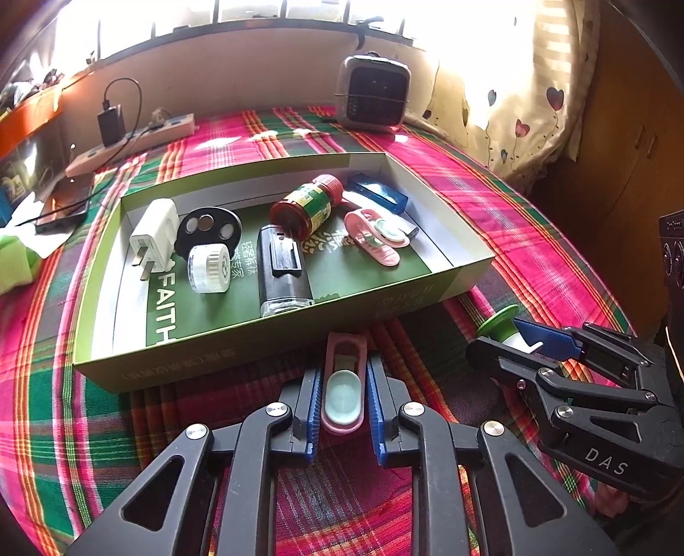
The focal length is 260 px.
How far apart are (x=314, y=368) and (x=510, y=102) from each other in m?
0.716

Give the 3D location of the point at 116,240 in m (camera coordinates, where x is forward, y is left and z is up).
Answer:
(0.137, 0.162, 0.037)

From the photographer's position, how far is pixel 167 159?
0.255m

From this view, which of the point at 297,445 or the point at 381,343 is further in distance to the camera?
the point at 381,343

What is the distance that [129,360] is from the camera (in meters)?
0.080

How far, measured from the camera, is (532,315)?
0.170 m

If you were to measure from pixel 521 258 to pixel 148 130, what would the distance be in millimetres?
548

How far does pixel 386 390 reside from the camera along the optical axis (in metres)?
0.090

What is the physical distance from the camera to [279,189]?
209mm

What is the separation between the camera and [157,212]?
13.6 centimetres

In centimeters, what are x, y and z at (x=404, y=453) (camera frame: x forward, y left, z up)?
(6.4, -1.8, -4.7)

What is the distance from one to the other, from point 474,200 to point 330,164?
0.582ft

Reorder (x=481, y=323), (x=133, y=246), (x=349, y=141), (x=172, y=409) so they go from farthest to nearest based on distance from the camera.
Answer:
(x=349, y=141), (x=481, y=323), (x=133, y=246), (x=172, y=409)

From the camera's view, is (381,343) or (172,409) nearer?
(172,409)

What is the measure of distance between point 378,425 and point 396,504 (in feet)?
0.187

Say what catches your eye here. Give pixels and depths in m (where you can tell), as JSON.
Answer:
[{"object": "white plug", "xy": [154, 233], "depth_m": 0.127}, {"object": "small heater", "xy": [374, 96], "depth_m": 0.331}, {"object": "red-capped jar", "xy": [308, 205], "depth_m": 0.161}, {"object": "spool", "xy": [500, 323], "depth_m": 0.129}, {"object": "green box", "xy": [240, 351], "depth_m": 0.108}, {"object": "charger", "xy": [110, 126]}]

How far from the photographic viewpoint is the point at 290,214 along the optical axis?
159mm

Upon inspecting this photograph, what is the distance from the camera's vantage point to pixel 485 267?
15.6 centimetres
